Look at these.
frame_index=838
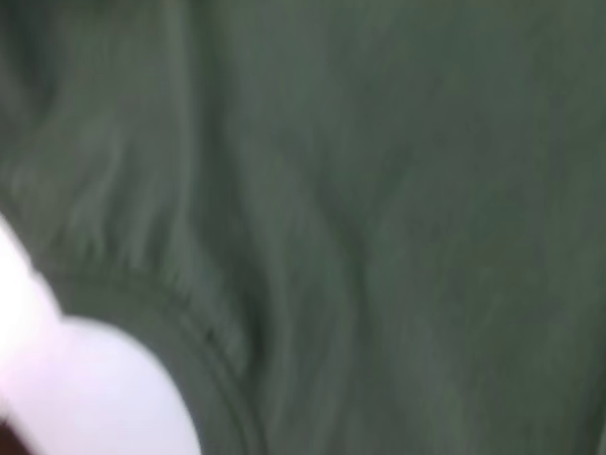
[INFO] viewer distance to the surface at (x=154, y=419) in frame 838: 33.8 cm
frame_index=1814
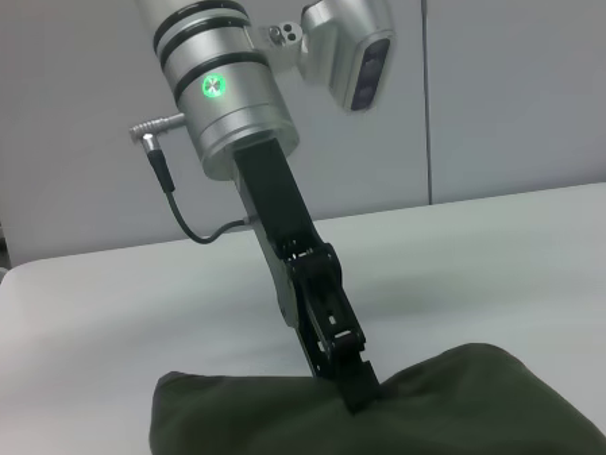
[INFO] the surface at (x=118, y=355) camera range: 55.9 cm
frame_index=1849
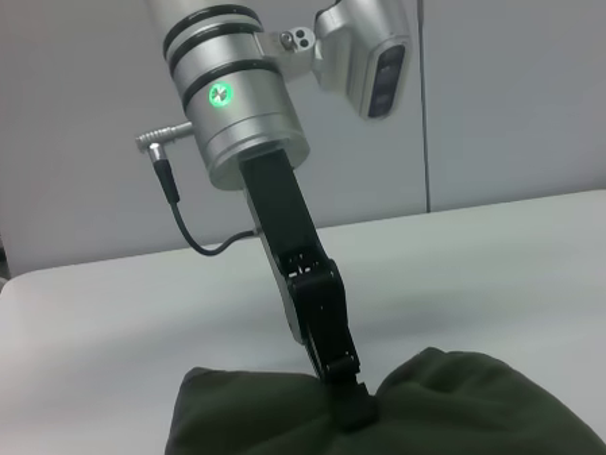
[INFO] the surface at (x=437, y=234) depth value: 74.4 cm
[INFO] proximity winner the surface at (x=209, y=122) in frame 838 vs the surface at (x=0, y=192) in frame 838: the surface at (x=209, y=122) in frame 838
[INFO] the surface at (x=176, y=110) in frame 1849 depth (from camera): 73.3 cm
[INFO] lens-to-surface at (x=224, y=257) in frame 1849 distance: 73.6 cm
